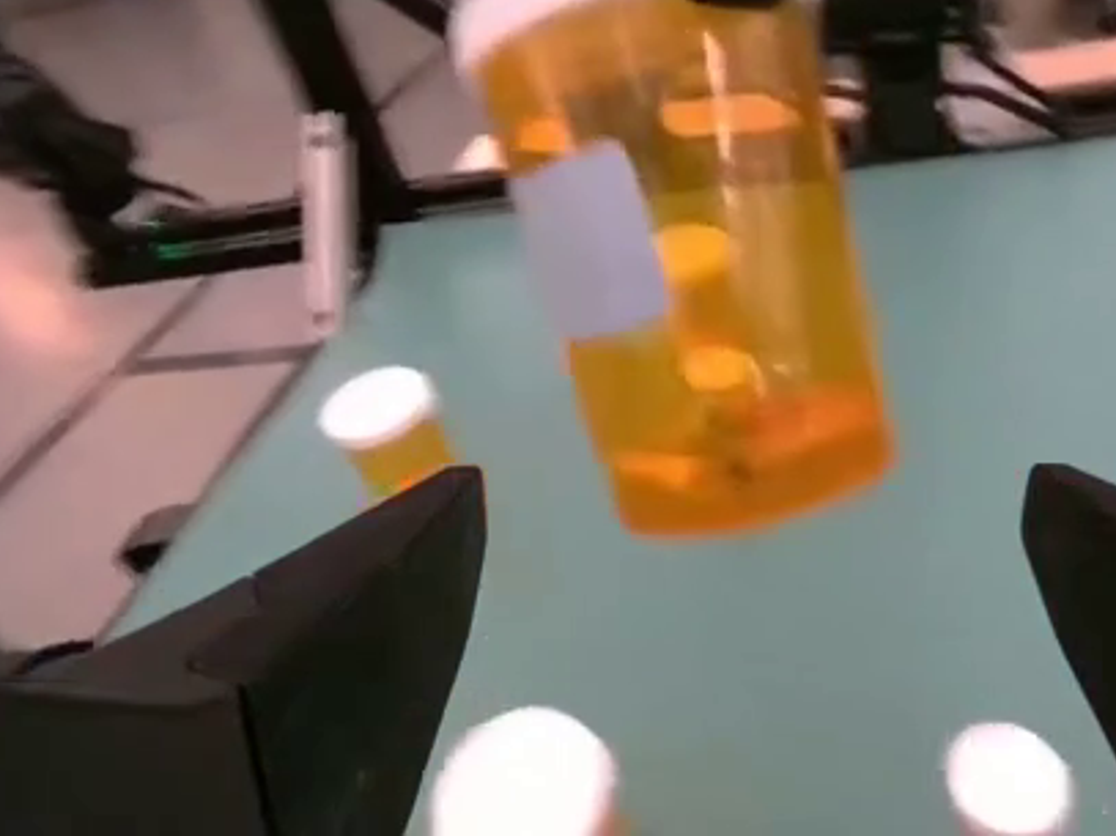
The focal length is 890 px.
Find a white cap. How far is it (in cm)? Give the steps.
Pixel: (527, 779)
Edges: (442, 771), (615, 771)
Span in pixels = 615 − 442 = 173 px
Physical span ≈ 4.5 cm
Distance from the camera = focal length × physical span / span in pixels = 890 × 4.5 / 173 = 23.2 cm
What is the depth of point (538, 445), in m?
0.42
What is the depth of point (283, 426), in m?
0.48
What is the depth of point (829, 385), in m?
0.10
